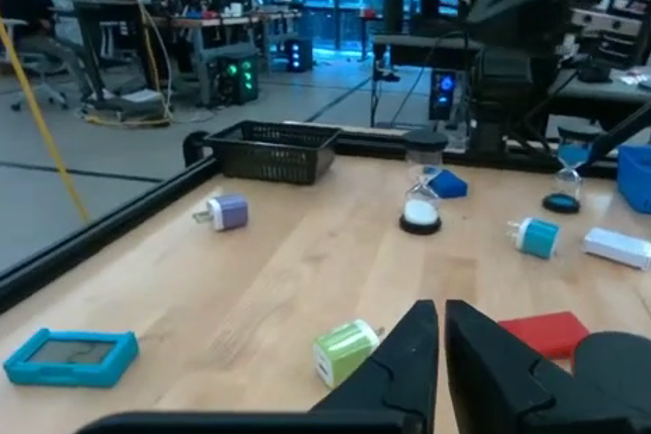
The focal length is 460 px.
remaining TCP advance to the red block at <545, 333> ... 176 millimeters
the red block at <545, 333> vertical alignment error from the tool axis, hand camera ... down: 116 millimeters
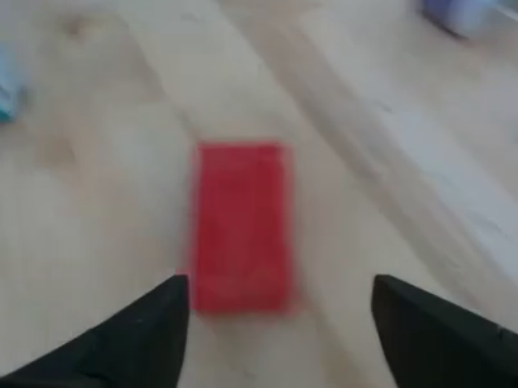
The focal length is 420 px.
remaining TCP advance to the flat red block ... 29 millimeters
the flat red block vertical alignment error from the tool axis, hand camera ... up: 6 millimeters
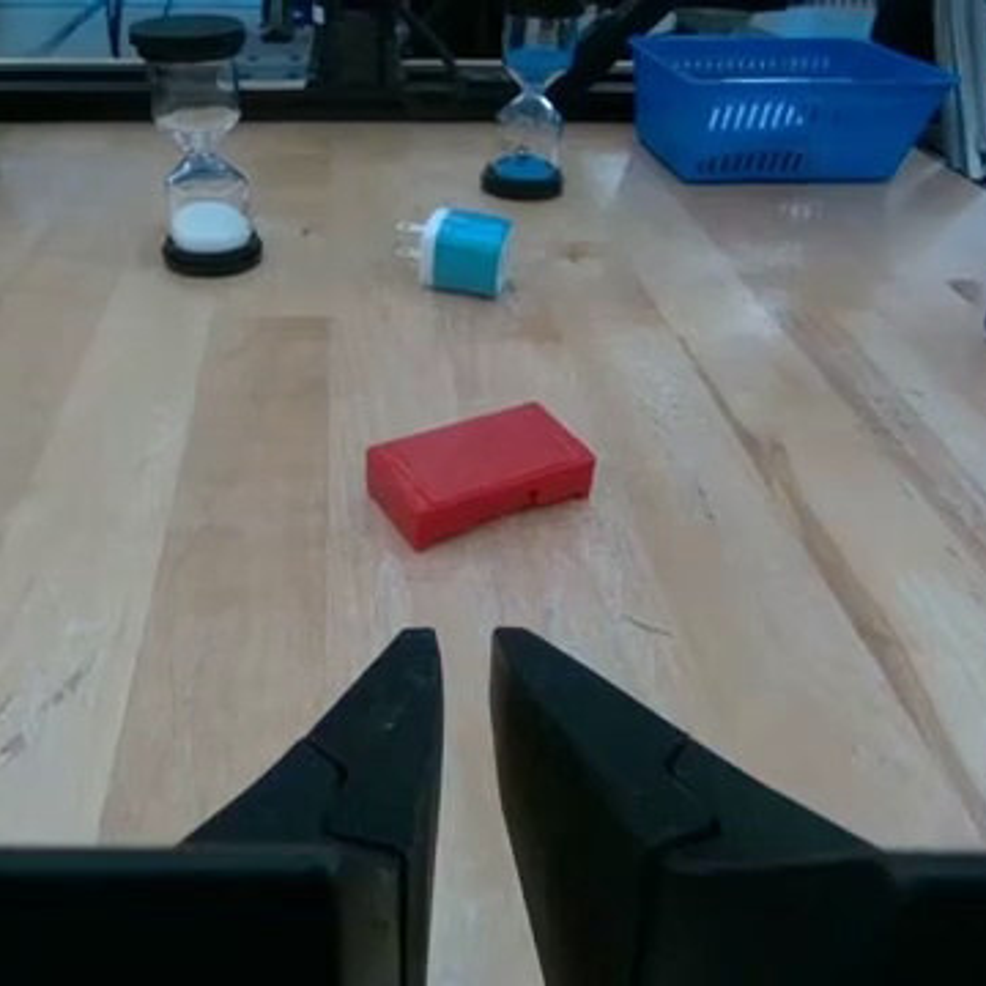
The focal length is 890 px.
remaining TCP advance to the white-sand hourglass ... 316 millimeters
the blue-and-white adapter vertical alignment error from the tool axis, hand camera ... up: 27 millimeters
